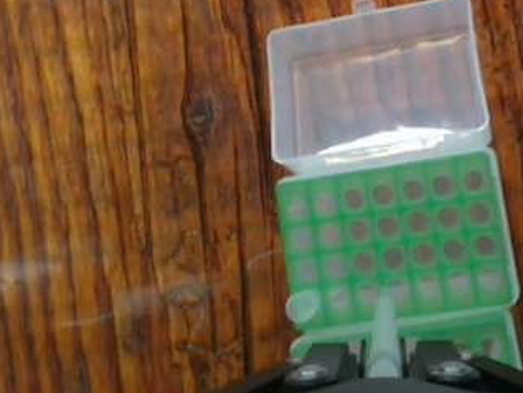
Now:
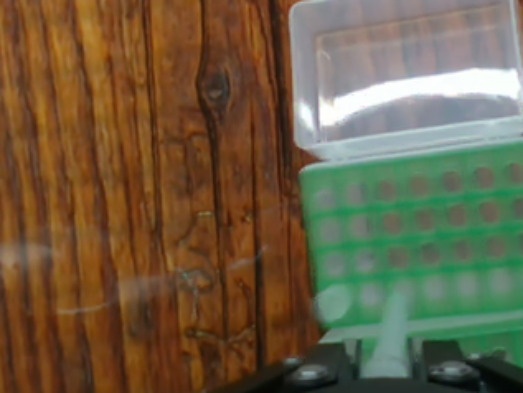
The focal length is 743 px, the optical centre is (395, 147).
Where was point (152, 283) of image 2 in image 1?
[144, 299]
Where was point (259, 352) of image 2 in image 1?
[247, 363]
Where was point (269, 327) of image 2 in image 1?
[255, 339]
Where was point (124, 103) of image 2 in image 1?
[113, 130]
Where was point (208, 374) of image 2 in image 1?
[199, 384]
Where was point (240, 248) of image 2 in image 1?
[226, 265]
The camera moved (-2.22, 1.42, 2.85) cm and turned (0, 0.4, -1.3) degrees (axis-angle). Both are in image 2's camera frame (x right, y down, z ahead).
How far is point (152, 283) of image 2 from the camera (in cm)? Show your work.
Match in image 1: (144, 299)
Lens distortion: small
Without the rotation = (144, 299) rotated by (0, -0.4, 1.3) degrees = (135, 294)
Shift in x = 135 - 152 = -17 px
Pixels from centre = 135 - 395 = -260 px
Depth = (focal length * move right - pixels from centre * move ahead) / shift = (743 * (-2.22) - (-260) * 2.85) / (-17) = (-1649.46 - (-741)) / (-17) = -908.46 / (-17) = 53.4 cm
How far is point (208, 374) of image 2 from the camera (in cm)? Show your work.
Match in image 1: (199, 384)
Lens distortion: small
Without the rotation = (199, 384) rotated by (0, -0.4, 1.3) degrees = (188, 380)
Shift in x = 188 - 208 = -20 px
Pixels from centre = 188 - 395 = -207 px
Depth = (focal length * move right - pixels from centre * move ahead) / shift = (743 * (-2.22) - (-207) * 2.85) / (-20) = (-1649.46 - (-589.95)) / (-20) = -1059.51 / (-20) = 53.0 cm
